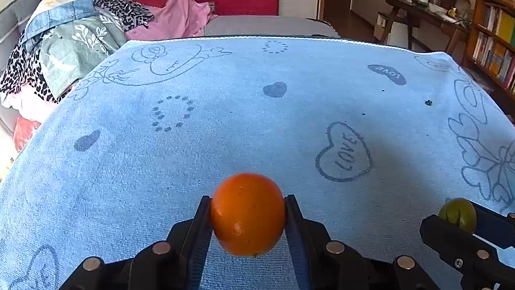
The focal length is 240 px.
Input: Farther one, the orange at column 247, row 208 or the blue cloth at column 373, row 134?
Output: the blue cloth
Input: The orange at column 247, row 208: how wide? Report lengths in mm.
Output: 34 mm
